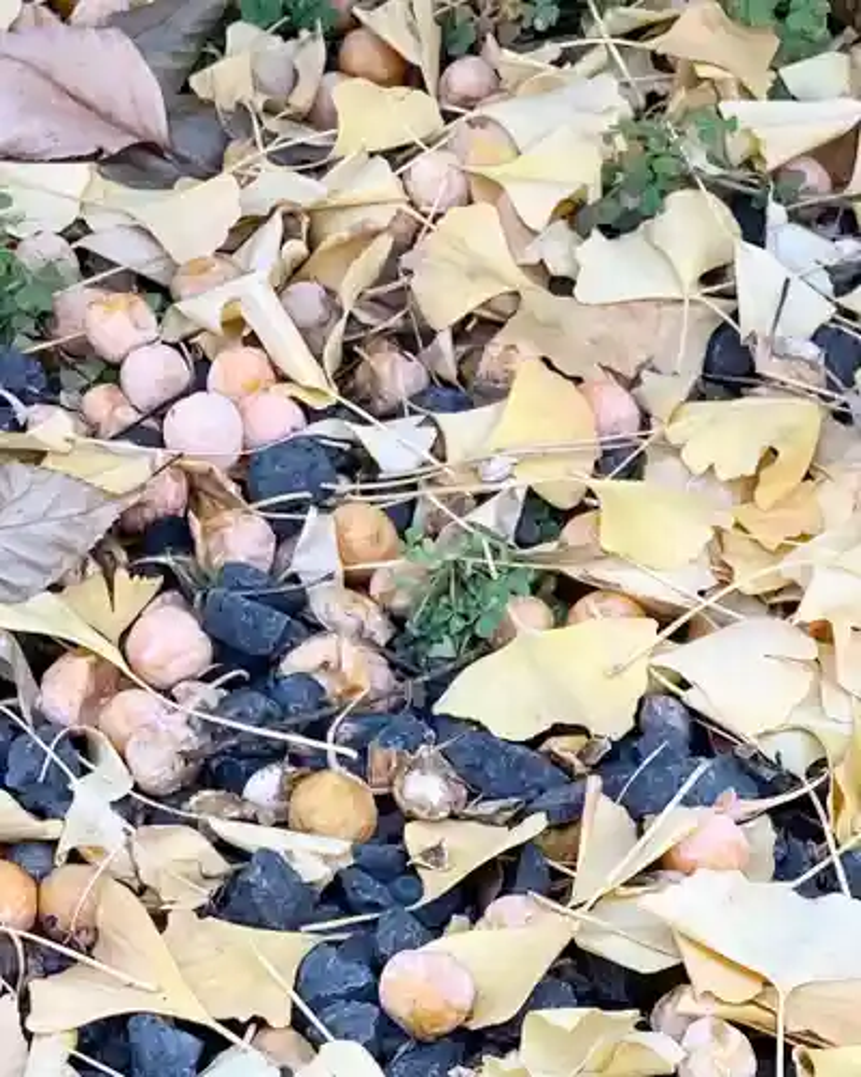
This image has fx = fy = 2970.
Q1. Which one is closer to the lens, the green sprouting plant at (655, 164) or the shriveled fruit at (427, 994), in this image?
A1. shriveled fruit

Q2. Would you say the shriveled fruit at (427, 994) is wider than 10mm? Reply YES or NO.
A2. YES

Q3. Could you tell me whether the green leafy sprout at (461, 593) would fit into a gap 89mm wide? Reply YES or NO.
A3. YES

